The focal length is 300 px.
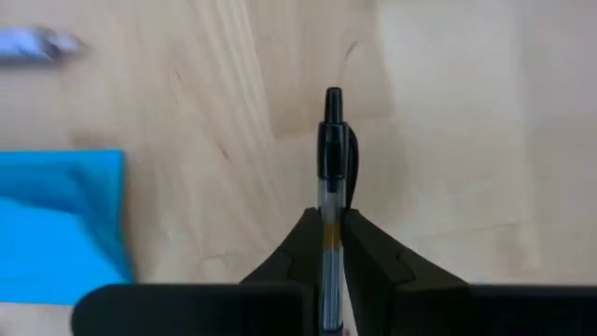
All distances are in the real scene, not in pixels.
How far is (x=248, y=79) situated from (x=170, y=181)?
60mm

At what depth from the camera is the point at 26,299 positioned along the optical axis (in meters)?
0.140

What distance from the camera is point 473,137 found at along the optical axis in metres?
0.122

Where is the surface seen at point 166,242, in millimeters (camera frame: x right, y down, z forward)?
(-65, 34, 148)

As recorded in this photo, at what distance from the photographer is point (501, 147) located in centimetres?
12.1

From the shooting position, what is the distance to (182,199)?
14.3 cm

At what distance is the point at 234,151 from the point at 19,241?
0.324 ft

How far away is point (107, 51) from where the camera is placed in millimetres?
137

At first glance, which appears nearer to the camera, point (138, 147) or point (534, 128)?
point (534, 128)

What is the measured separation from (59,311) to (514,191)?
0.229 metres

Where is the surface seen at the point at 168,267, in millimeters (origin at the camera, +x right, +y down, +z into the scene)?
(-65, 47, 150)

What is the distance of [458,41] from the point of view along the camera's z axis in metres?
0.117

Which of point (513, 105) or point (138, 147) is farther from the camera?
point (138, 147)

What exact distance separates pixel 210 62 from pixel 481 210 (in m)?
0.130

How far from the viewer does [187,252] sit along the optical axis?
0.482ft

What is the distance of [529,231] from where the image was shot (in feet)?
0.409

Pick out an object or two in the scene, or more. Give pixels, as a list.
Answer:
- slim black-capped clear pen (331, 178)
